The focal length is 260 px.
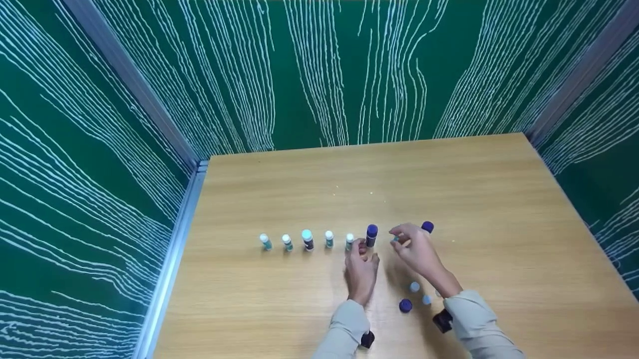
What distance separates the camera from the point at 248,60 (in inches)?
27.02

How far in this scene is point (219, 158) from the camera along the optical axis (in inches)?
38.94

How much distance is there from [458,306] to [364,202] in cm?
39.7

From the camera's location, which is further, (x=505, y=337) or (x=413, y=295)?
(x=413, y=295)

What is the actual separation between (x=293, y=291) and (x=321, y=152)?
479mm

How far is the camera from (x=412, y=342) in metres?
0.58

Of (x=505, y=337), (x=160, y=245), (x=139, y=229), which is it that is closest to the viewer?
(x=505, y=337)

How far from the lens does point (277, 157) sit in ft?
3.12

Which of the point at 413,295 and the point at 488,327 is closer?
the point at 488,327

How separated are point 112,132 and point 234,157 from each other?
1.271 feet

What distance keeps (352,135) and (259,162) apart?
1.121 feet

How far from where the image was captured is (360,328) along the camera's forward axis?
518 mm

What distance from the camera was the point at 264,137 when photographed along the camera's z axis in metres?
0.92

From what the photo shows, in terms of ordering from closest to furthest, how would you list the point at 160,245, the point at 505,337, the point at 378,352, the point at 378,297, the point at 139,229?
the point at 505,337 → the point at 378,352 → the point at 378,297 → the point at 139,229 → the point at 160,245

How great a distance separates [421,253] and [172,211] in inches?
30.97

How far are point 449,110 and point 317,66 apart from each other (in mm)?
448

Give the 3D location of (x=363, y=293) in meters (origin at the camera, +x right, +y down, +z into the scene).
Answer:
(0.122, 0.240, 0.566)

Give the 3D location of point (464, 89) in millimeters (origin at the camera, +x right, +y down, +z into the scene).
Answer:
(452, -265, 756)

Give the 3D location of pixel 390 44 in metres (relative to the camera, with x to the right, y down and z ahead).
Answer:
(0.207, -0.338, 0.650)

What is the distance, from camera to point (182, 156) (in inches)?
37.67

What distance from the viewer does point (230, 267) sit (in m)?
0.73

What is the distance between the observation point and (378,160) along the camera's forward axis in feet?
2.90
